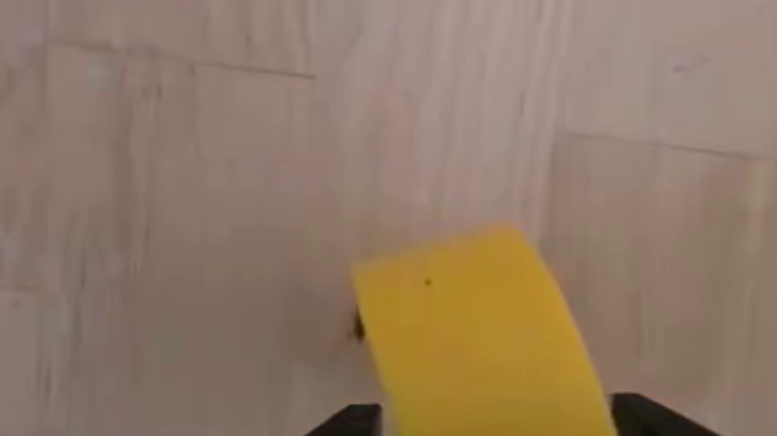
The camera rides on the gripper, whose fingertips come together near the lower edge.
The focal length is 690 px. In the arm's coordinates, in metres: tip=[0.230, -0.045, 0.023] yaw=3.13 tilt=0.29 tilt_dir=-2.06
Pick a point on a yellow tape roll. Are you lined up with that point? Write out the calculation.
Yellow tape roll: at (500, 430)
Spot straight below the gripper: (494, 422)
Error right in the picture ≈ -0.006 m
Error up in the picture ≈ 0.007 m
Picture right, in the arm's axes = (cos(yaw), sin(yaw)) = (cos(3.13), sin(3.13)) = (-1.000, 0.012)
Picture up, in the arm's axes = (-sin(yaw), cos(yaw)) = (-0.012, -1.000)
Move = error right × picture right + error up × picture up = -0.006 × (-1.000, 0.012) + 0.007 × (-0.012, -1.000) = (0.006, -0.007) m
Target = tip + move = (0.230, -0.045) + (0.006, -0.007) = (0.236, -0.052) m
Distance to move = √(0.006² + (-0.007)²) = 0.009 m
Lined up (within 0.02 m)? 0.009 < 0.02, so yes
